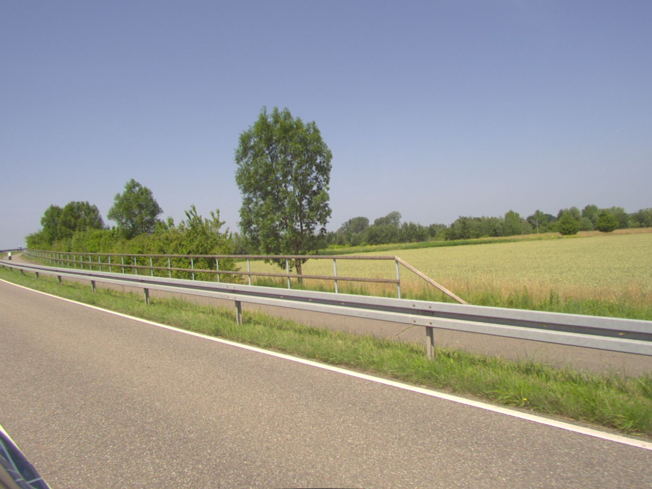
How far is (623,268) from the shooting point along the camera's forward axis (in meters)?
20.9

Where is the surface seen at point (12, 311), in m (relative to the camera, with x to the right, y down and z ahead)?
(-7.23, 1.51, 9.34)

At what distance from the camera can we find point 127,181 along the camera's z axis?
2576 centimetres

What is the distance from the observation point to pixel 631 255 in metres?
25.9

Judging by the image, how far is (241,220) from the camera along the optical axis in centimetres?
1557

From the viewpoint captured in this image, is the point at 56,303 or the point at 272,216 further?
the point at 272,216

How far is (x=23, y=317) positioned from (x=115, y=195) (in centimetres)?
1833

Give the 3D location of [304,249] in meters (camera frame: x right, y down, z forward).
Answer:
(-0.78, 0.16, 14.51)

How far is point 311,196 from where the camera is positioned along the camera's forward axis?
14488 mm

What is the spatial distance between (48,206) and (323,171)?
4504cm

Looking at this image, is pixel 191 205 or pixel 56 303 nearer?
pixel 56 303

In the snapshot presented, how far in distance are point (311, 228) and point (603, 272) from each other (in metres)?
14.6

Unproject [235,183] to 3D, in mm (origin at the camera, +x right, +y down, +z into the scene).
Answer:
(-3254, -2114, 14600)

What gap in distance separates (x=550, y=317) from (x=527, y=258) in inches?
992

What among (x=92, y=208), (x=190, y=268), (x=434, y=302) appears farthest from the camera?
(x=92, y=208)

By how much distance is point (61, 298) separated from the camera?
12.0 meters

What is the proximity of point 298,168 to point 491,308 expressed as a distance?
369 inches

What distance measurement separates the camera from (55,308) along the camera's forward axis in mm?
9768

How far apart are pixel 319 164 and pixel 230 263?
7650 millimetres

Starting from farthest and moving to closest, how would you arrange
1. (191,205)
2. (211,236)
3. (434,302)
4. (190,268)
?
(191,205) → (211,236) → (190,268) → (434,302)

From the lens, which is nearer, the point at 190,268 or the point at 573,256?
the point at 190,268

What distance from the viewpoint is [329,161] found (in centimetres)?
1516

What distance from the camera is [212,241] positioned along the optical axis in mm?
20159
